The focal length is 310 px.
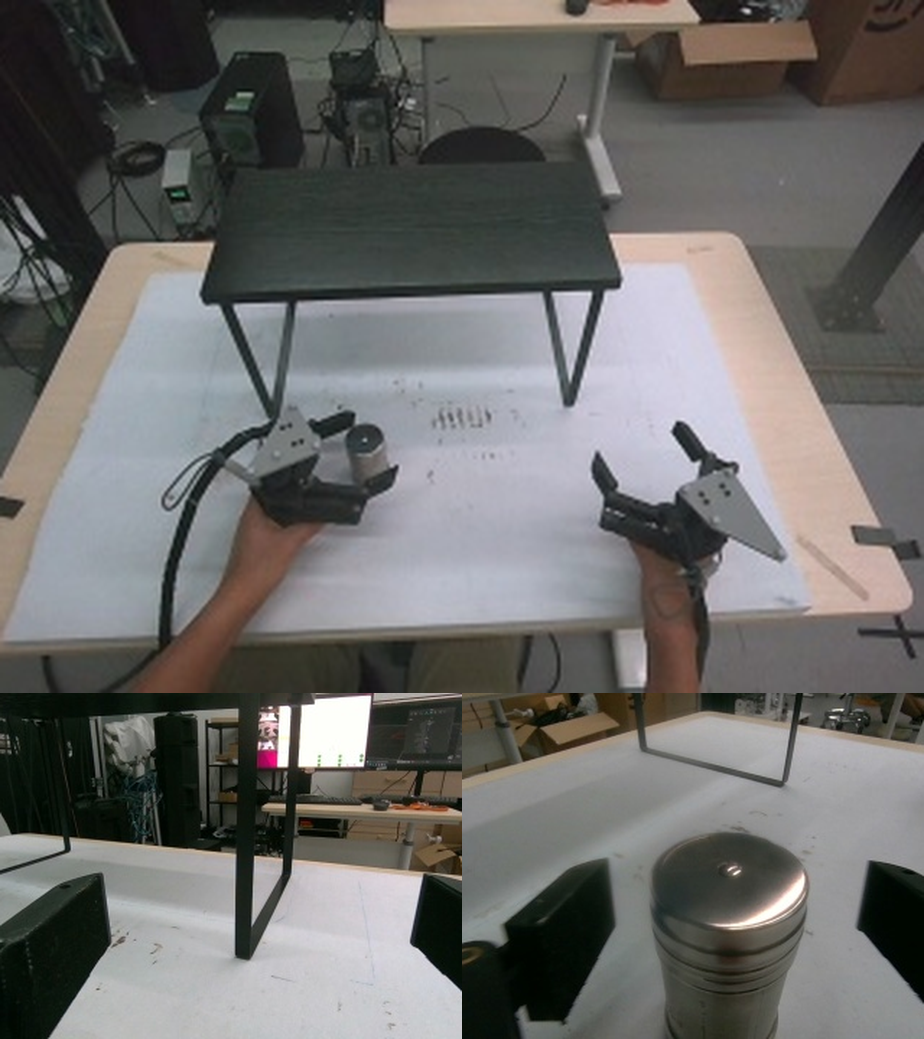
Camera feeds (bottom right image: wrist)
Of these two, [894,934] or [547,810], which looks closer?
[894,934]

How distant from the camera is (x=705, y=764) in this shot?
0.36 meters

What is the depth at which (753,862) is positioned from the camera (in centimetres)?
8.2

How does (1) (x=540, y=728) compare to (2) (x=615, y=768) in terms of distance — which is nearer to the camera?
(2) (x=615, y=768)

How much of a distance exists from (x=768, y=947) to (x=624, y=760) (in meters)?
0.36

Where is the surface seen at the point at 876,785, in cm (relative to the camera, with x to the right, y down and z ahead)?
(19.0, -8.3, 31.4)

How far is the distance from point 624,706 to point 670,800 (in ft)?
7.51

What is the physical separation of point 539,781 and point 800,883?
0.33 meters

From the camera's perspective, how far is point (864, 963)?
14.8cm

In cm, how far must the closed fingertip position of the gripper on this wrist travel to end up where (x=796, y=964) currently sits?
6.4

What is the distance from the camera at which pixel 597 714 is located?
225.1cm

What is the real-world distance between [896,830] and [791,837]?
8.9 cm

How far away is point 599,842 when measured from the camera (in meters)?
0.24

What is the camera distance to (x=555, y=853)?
0.742ft

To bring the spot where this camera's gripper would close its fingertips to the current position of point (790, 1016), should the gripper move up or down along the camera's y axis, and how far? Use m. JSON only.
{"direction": "down", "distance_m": 0.055}

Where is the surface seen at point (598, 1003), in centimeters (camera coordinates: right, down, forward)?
(-4.1, 5.9, 13.6)

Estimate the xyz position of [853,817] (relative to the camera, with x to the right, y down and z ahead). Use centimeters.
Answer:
(13.7, -4.1, 26.1)

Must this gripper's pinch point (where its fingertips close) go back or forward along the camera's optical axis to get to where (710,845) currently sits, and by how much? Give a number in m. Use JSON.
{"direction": "back", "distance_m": 0.024}

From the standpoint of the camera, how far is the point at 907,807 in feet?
0.90

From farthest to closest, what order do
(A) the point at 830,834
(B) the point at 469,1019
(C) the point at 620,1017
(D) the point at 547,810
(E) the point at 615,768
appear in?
(E) the point at 615,768 → (D) the point at 547,810 → (A) the point at 830,834 → (C) the point at 620,1017 → (B) the point at 469,1019

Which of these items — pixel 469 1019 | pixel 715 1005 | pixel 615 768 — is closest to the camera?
pixel 469 1019

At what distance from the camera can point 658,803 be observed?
0.29m

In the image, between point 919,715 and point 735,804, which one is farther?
point 919,715

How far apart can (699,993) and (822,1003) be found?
80 mm

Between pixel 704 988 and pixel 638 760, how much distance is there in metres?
0.35

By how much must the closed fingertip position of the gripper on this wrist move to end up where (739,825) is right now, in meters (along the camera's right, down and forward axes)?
(0.024, -0.040, 0.139)

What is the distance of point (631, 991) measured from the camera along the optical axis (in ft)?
0.46
